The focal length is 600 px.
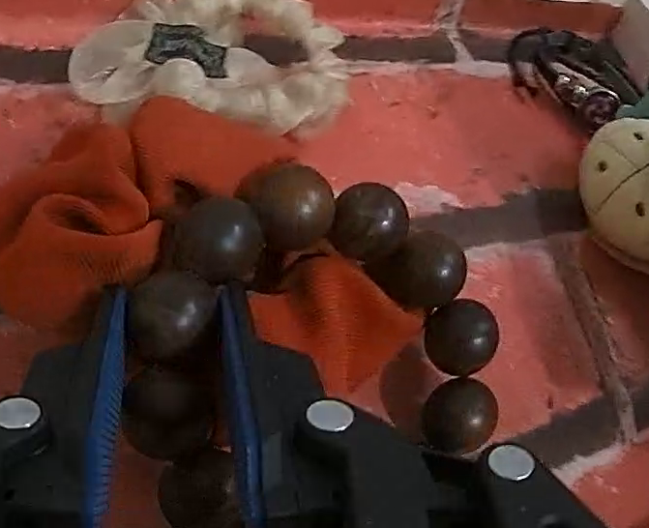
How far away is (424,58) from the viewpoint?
0.748 ft

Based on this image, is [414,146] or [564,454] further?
[414,146]

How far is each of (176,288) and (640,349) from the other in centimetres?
16.7

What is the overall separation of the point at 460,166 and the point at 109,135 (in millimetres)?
126

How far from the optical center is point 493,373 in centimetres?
17.0

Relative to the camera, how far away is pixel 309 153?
0.187 m

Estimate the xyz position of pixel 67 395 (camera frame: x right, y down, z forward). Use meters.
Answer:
(-0.037, 0.021, 0.083)

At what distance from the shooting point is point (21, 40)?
172 mm

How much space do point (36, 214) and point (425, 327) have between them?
95mm

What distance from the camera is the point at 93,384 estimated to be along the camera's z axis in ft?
0.278

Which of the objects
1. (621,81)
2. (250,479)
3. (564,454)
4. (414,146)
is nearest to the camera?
(250,479)

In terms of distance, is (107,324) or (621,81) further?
(621,81)

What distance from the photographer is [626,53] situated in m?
0.280

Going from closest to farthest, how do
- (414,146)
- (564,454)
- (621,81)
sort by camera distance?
(564,454) < (414,146) < (621,81)

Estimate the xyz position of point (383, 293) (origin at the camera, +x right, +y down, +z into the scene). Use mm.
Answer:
(14, 7, 138)

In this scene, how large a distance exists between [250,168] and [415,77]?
0.370 feet

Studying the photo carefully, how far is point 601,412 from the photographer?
0.575 feet

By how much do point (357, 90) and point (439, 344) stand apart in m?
0.104

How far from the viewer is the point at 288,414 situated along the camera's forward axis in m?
0.086

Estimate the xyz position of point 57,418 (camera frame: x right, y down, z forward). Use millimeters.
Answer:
(-37, 24, 78)

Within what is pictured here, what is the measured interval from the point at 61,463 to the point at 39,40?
158 mm

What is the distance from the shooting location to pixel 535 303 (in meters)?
0.187

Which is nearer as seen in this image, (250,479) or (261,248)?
(250,479)
